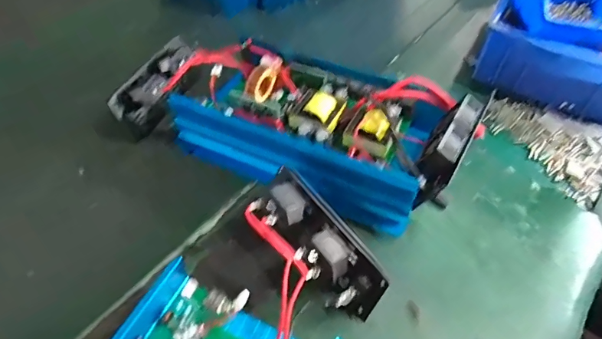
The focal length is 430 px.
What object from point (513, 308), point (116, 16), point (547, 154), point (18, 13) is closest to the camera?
point (513, 308)

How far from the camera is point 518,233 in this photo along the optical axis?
402mm

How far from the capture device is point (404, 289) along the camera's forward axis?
368mm

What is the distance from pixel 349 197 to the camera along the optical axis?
1.316ft

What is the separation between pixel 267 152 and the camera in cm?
41.7

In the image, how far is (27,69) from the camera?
547 mm

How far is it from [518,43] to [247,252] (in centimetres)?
38.2

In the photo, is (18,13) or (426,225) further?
(18,13)

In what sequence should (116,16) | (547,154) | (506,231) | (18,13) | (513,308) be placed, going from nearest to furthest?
(513,308), (506,231), (547,154), (18,13), (116,16)

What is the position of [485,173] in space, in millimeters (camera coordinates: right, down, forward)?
(194, 4, 450)

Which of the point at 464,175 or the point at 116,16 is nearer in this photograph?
the point at 464,175

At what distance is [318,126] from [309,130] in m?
0.010

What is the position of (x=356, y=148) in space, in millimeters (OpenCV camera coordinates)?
(52, -20, 398)

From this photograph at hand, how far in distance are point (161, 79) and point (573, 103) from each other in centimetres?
47.8

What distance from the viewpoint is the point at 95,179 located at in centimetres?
57.3

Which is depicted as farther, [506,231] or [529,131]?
[529,131]

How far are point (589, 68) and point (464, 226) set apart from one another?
229 millimetres

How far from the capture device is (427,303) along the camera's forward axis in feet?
1.186

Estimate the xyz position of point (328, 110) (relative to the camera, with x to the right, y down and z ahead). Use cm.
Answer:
(2.7, -5.8, 42.5)

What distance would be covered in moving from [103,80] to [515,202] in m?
0.544

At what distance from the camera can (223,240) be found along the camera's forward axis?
0.378 meters

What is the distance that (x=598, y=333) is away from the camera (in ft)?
3.092

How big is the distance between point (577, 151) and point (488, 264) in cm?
19.4
